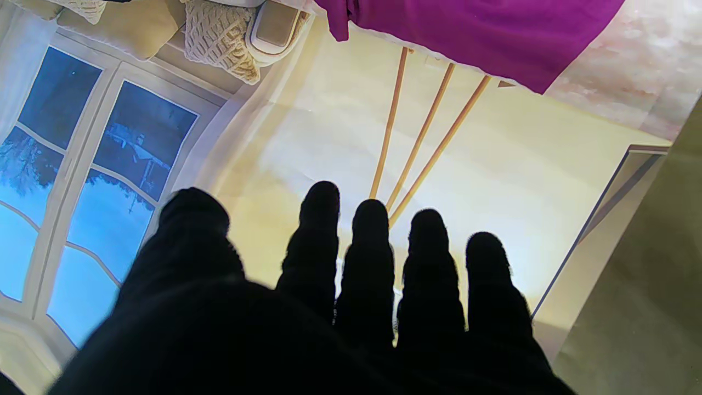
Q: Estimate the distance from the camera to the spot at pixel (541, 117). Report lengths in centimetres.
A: ~47.9 cm
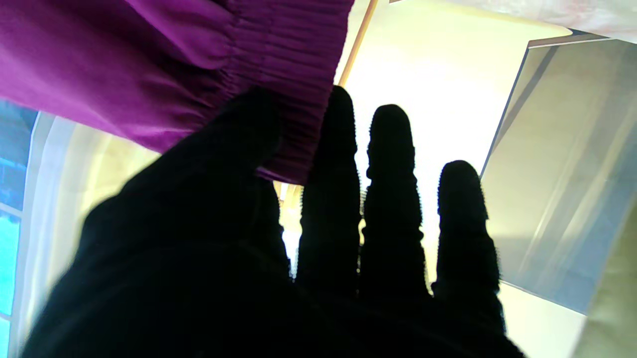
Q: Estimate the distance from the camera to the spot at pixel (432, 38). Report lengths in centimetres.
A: ~40.7 cm
